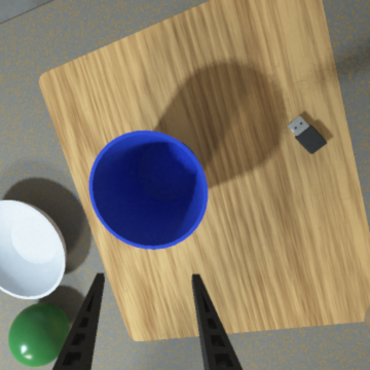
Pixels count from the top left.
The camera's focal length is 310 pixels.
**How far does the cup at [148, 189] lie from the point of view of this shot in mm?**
approx. 308 mm

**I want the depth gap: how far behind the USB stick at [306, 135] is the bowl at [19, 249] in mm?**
approx. 78 mm

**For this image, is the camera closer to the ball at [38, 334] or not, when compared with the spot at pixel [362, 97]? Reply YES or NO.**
NO

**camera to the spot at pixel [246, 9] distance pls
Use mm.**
approx. 263 mm

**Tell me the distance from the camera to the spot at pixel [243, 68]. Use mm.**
approx. 274 mm

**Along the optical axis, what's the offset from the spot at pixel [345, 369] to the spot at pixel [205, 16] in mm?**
approx. -61 mm

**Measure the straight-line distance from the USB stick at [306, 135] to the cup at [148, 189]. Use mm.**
approx. 148 mm

